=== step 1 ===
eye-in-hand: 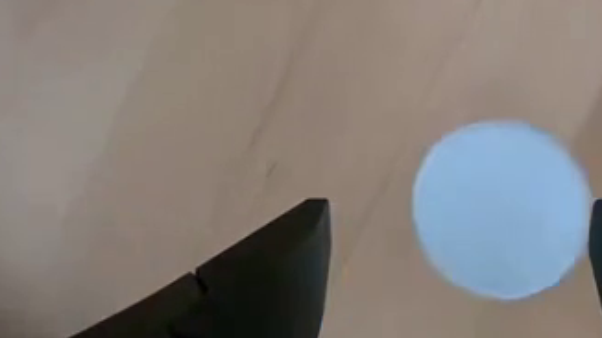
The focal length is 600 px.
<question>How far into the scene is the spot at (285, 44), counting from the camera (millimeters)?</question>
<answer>About 209 mm from the camera.</answer>
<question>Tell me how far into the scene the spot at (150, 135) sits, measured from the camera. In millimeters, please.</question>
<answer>220 mm from the camera.</answer>
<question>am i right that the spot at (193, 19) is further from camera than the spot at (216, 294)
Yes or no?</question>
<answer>Yes.</answer>
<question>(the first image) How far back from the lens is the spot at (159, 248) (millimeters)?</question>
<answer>About 220 mm.</answer>
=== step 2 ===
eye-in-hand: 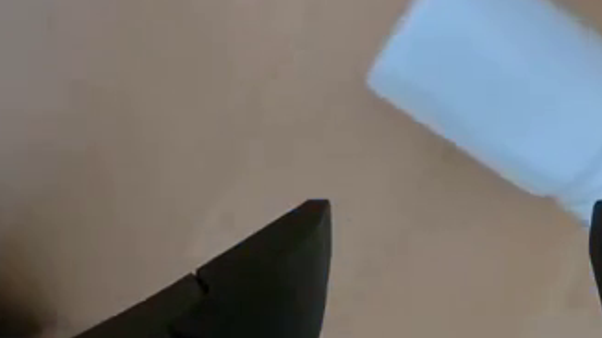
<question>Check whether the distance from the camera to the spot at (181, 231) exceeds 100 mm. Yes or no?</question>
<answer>Yes.</answer>
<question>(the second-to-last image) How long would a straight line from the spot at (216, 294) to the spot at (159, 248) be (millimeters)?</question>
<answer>The distance is about 154 mm.</answer>
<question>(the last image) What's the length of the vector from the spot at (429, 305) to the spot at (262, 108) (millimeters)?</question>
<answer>Around 78 mm.</answer>
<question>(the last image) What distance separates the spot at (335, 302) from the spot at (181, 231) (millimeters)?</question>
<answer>Somewhere around 50 mm.</answer>
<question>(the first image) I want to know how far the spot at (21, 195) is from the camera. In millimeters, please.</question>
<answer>Approximately 231 mm.</answer>
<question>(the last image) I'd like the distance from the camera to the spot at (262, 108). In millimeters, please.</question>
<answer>The depth is 174 mm.</answer>
